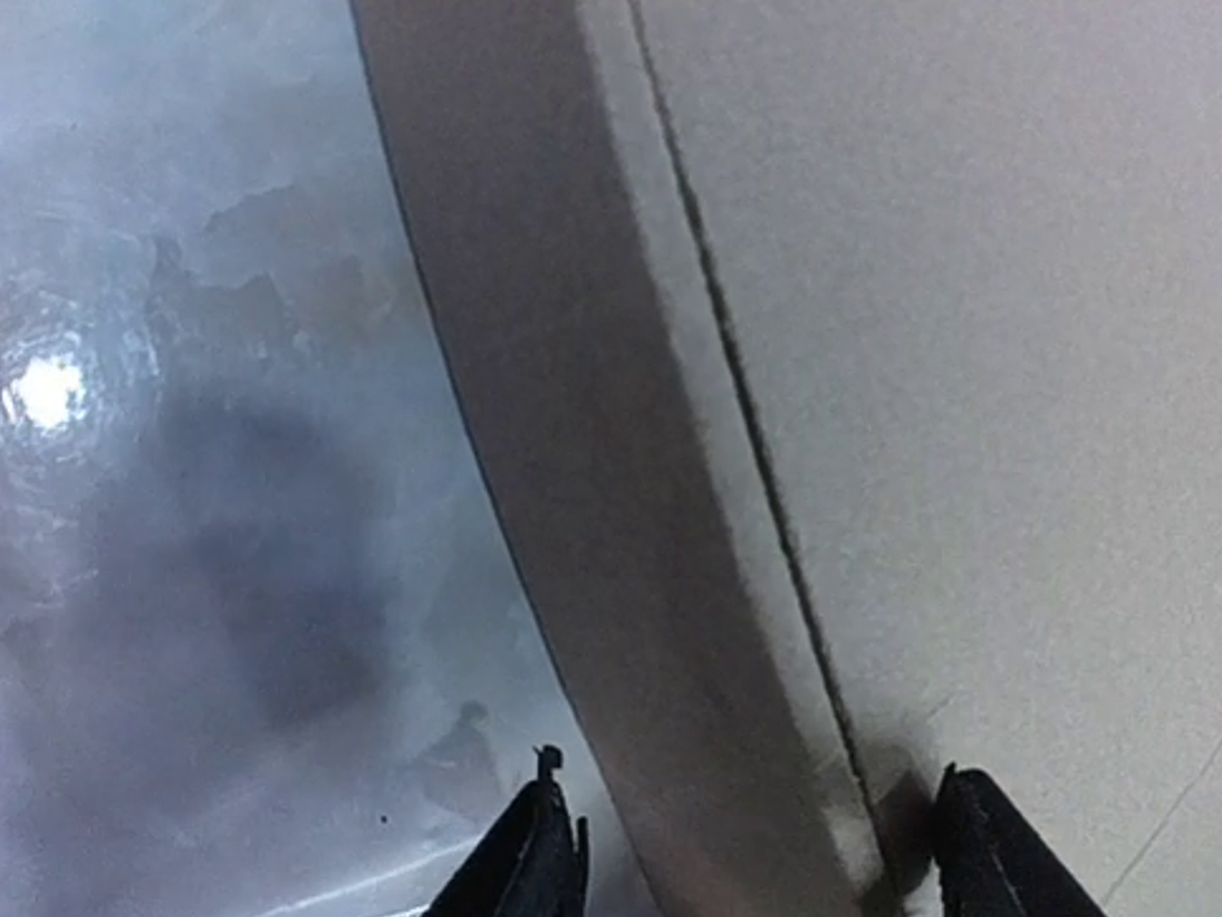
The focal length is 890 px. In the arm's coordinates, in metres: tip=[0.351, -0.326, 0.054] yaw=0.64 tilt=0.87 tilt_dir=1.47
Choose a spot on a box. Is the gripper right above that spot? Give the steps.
Box: pixel (849, 125)
Where the gripper would land: (753, 814)
Gap right in the image: about 0.003 m
Gap up in the image: about 0.076 m
Image right, in the arm's axes = (cos(yaw), sin(yaw)) = (cos(0.64), sin(0.64)) = (0.802, 0.597)
Image up, in the arm's axes = (-sin(yaw), cos(yaw)) = (-0.597, 0.802)
Move = gap right * image right + gap up * image up = 0.003 * (0.802, 0.597) + 0.076 * (-0.597, 0.802) = (-0.043, 0.063) m
New position = tip + move = (0.351, -0.326) + (-0.043, 0.063) = (0.308, -0.263) m
Distance to move = sqrt((-0.043)^2 + 0.063^2) = 0.076 m
Lined up (within 0.02 m)? 0.076 >= 0.02, so no
